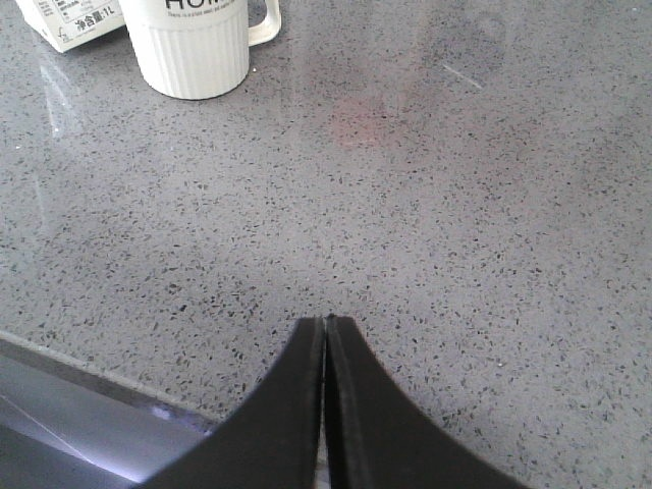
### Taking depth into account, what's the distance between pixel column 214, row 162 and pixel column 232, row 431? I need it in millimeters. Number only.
260

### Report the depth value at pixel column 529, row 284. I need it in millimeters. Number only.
271

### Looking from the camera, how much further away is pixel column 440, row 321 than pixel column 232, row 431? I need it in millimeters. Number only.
185

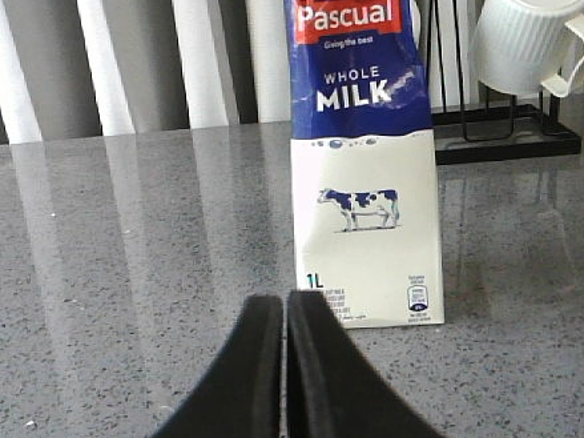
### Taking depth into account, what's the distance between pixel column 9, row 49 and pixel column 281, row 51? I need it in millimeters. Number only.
310

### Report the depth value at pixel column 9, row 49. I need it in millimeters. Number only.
743

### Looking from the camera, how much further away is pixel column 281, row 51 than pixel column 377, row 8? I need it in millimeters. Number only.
458

